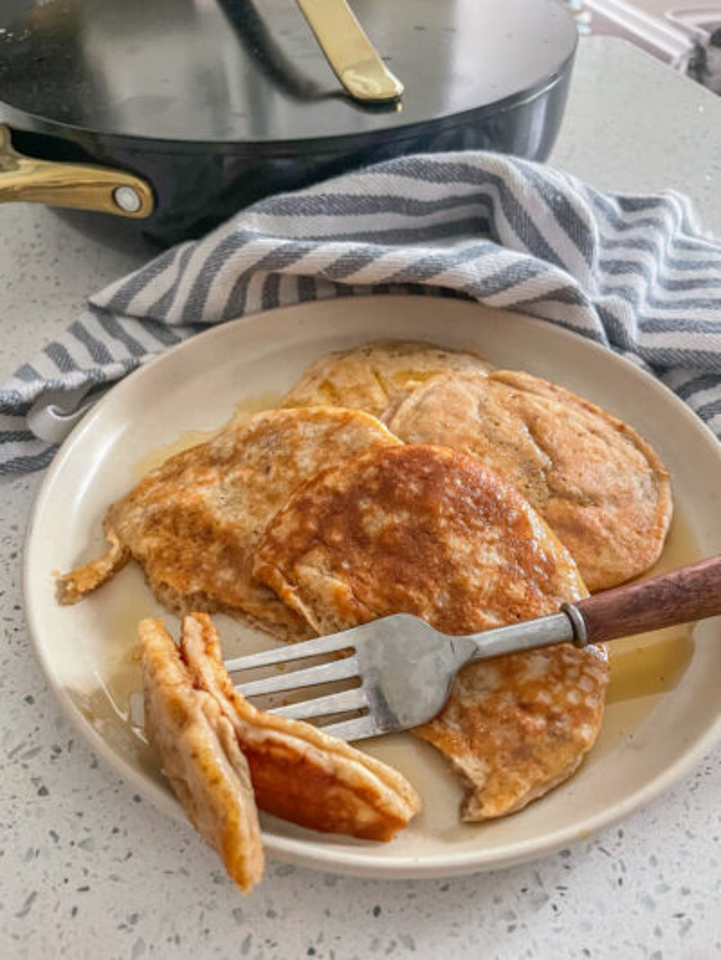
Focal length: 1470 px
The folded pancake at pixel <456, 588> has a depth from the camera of 0.45 metres.
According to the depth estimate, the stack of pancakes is 0.46 metres from the camera.
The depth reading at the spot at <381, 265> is 0.56 metres.
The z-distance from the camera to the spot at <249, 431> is 0.51 metres.
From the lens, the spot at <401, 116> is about 0.55 metres away.
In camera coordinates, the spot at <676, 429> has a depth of 0.53 metres.
